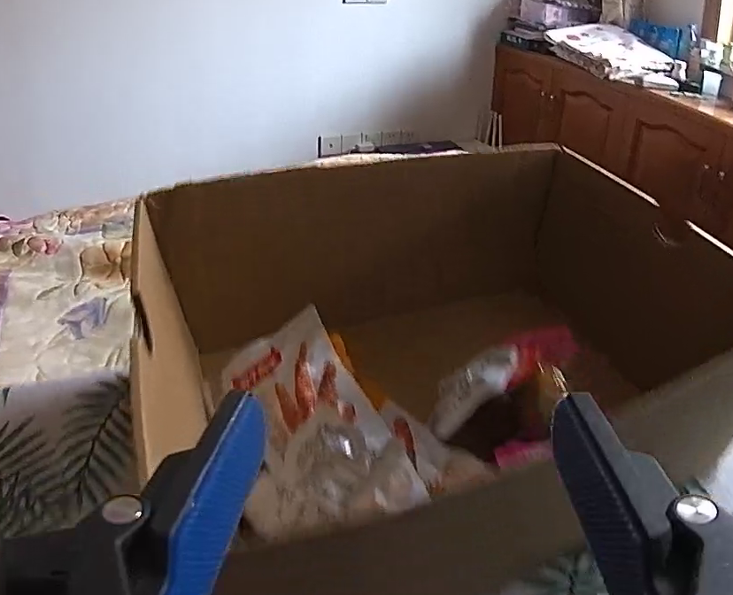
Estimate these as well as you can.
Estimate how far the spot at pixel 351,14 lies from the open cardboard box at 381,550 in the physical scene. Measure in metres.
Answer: 1.993 metres
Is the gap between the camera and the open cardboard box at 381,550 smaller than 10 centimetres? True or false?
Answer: False
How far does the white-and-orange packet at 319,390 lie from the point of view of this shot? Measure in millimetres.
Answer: 294 millimetres
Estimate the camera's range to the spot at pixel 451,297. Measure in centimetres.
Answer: 42.5 centimetres
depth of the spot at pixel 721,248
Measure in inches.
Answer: 10.3 inches
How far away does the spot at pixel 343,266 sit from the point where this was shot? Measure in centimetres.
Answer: 37.3 centimetres
